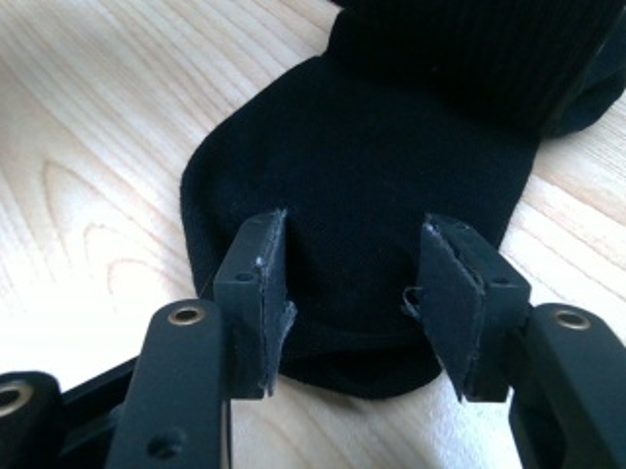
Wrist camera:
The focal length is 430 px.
true distance point (106, 319) to point (259, 245) (cm)	5.3
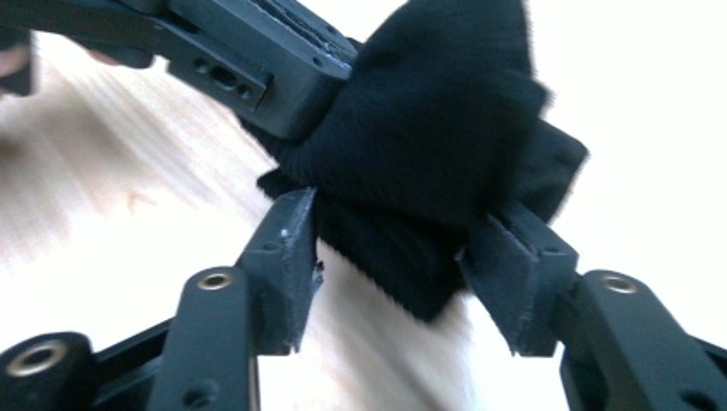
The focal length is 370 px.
true distance point (304, 103) to point (180, 268) (cm)	7.8
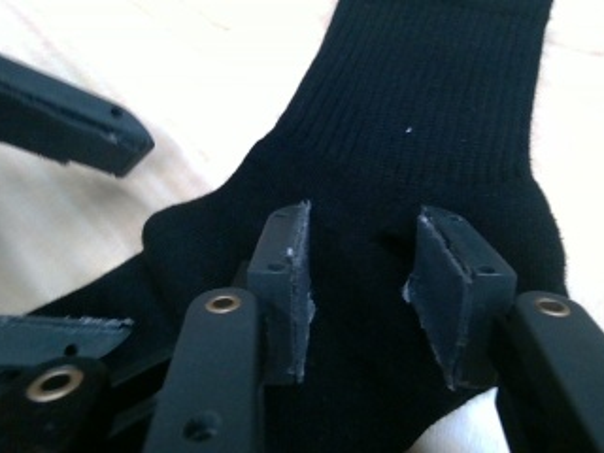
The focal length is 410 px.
true distance point (361, 244) to point (589, 159) (cm)	8.8
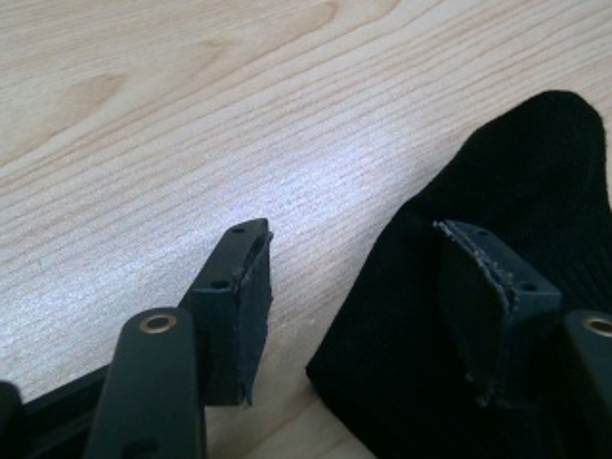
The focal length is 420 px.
true distance point (259, 182) to point (58, 285) (cm)	5.8
